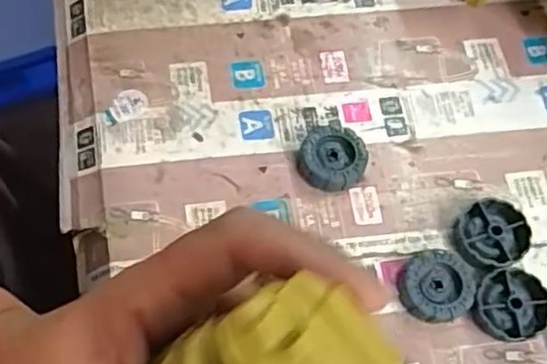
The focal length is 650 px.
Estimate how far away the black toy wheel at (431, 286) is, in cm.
35.7
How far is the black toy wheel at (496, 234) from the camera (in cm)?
36.3
